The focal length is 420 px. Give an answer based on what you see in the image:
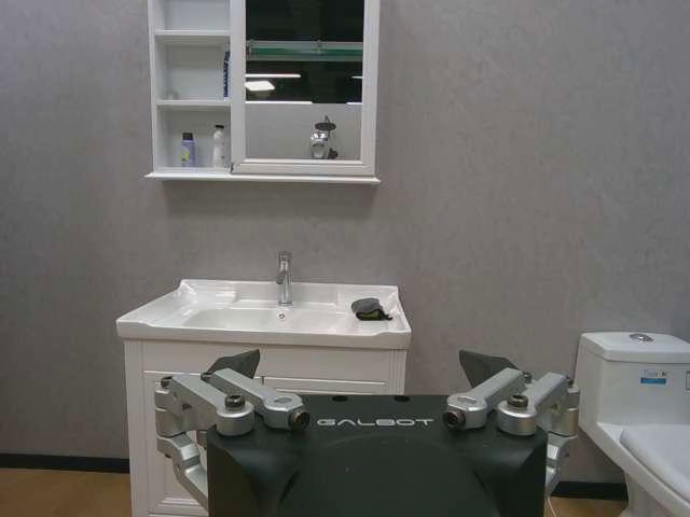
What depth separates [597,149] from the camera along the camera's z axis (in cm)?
143.3

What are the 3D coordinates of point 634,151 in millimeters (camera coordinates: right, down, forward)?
(1007, -379, 1426)

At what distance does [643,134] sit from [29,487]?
258.2cm

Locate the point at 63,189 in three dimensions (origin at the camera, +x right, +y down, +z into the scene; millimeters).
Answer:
(-1025, -271, 1549)

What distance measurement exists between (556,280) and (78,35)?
1905 millimetres

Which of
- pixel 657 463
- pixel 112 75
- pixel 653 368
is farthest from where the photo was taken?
pixel 112 75

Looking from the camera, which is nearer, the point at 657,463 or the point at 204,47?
the point at 657,463

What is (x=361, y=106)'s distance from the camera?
1.360 m

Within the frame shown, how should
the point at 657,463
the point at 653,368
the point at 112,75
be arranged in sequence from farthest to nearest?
the point at 112,75 > the point at 653,368 > the point at 657,463

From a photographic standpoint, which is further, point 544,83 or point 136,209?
point 136,209

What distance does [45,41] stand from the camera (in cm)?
147.9

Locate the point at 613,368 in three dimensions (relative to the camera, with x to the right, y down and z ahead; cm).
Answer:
(89.0, 34.7, 135.5)

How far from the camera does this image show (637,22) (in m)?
1.372

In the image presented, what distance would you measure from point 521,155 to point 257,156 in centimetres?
90.5

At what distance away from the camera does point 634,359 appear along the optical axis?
134.7cm

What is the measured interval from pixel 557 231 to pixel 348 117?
0.830 metres

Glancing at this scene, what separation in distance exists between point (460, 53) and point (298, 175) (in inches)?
27.13

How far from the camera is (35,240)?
5.192 feet

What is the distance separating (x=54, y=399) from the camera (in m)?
1.670

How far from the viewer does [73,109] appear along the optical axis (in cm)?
150.6

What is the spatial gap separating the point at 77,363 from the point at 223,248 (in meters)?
0.761

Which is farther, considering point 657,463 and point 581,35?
point 581,35

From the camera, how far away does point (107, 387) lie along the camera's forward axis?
1651mm
